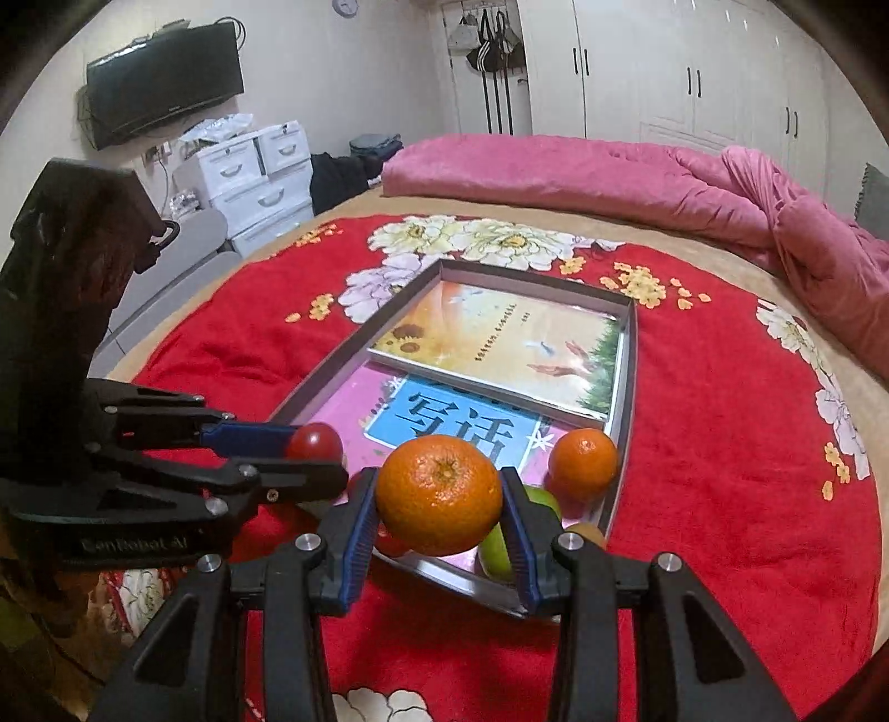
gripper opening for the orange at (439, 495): 1.6 inches
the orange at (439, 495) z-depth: 3.8 inches
